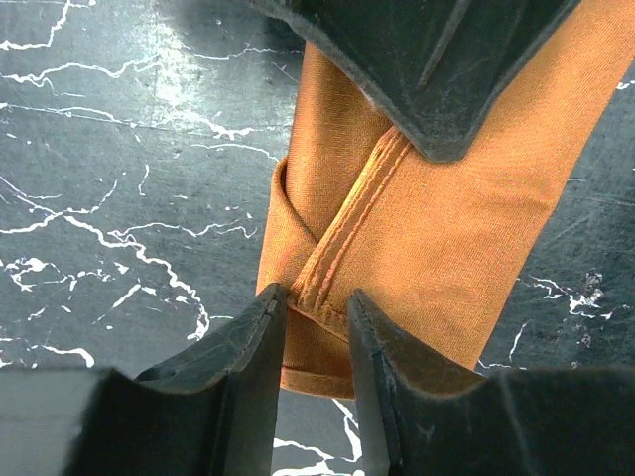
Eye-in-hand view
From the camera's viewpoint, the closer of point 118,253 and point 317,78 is point 317,78.
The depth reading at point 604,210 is 154 mm.
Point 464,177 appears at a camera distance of 146 mm.
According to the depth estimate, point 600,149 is 151 mm from the camera.
